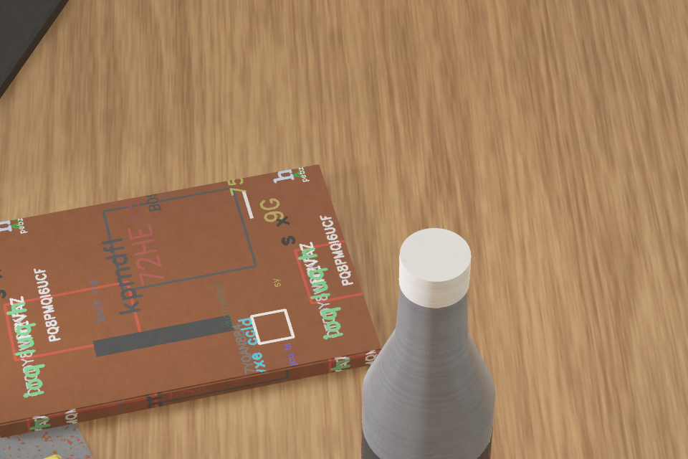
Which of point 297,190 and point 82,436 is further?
point 297,190

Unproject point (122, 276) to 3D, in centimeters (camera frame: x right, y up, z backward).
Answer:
(-12.0, -2.5, -125.0)

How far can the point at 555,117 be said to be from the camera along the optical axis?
1349 millimetres

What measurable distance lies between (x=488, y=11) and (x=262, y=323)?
29.0 cm

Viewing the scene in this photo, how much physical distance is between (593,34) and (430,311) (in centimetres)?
46.3

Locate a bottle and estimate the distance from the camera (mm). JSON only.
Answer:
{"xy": [429, 363], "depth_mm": 998}

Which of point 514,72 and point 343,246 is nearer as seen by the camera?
point 343,246

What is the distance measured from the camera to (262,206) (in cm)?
128.5

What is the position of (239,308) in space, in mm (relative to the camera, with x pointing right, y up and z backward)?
(-56, -42, -1236)

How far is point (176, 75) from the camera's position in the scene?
1372 millimetres

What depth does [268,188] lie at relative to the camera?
50.96 inches

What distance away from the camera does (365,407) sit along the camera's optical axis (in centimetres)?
103.3

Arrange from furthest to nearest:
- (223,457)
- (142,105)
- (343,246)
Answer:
(142,105) → (343,246) → (223,457)

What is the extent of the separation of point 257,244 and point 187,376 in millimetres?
98

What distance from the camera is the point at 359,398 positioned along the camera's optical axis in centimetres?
121.0

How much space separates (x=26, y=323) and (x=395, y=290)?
201mm

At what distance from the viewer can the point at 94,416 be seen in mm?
1197

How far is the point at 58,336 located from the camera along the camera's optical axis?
4.010 ft
